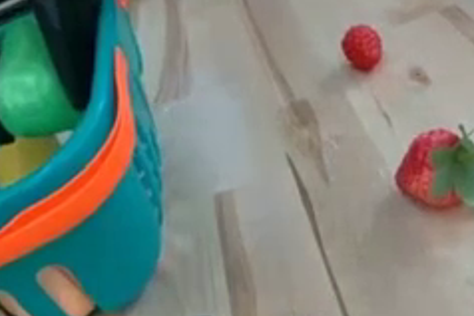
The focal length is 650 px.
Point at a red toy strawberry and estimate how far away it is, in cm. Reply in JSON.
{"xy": [441, 177], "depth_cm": 26.7}
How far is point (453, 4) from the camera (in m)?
0.41
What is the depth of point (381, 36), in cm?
41.8
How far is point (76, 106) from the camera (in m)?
0.30
